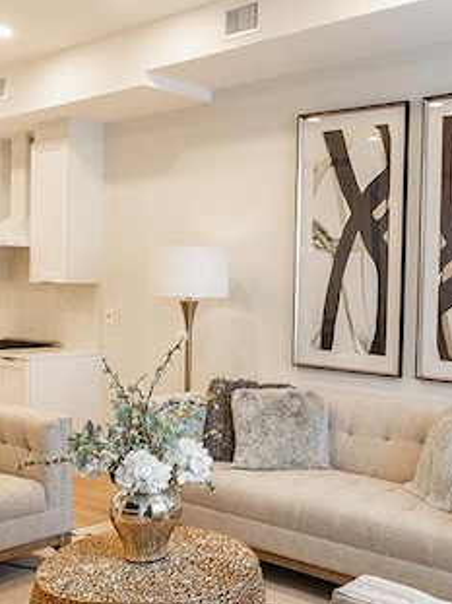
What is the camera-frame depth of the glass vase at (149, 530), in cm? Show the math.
Edges: (144, 493), (144, 563)
True span parallel to the image plane ≈ 23.5 cm
Span in pixels = 563 − 493 = 70 px
Focal length ≈ 810 px
Distance from the camera = focal length × true span ÷ span in pixels = 810 × 23.5 ÷ 70 = 271.9 cm
